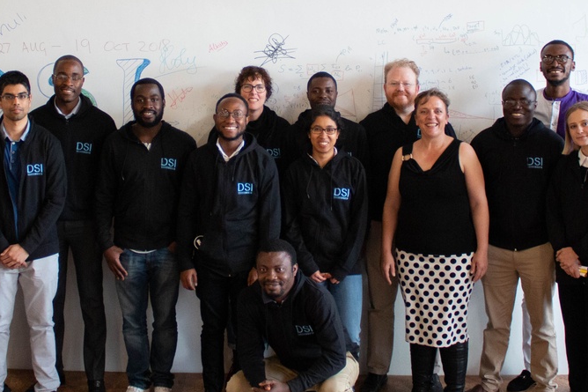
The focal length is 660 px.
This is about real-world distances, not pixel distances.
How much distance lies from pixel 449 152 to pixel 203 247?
133 cm

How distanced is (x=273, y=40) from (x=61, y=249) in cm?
177

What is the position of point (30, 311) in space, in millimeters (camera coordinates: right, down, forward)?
(-1407, 617, 3429)

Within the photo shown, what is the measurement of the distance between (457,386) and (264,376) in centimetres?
109

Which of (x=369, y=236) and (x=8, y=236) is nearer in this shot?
(x=8, y=236)

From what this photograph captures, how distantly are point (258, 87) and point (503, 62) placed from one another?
5.10 ft

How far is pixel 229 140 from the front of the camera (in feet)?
10.9

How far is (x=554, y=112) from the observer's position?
384cm

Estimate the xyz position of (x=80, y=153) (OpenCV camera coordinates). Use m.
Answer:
(-1.18, -0.23, 3.51)

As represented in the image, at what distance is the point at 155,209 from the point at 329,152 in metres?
0.96

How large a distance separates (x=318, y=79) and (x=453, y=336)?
1.53 m

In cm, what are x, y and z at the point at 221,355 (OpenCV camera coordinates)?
(-39, 84, 354)

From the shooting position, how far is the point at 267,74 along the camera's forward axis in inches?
150

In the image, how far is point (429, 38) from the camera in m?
4.06

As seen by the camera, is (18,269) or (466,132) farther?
(466,132)

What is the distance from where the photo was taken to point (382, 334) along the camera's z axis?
3917 mm

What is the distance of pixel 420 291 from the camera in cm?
354

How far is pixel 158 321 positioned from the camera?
11.9 ft

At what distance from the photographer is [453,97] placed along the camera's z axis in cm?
412

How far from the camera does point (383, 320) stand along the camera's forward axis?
3900 mm

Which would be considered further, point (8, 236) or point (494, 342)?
point (494, 342)
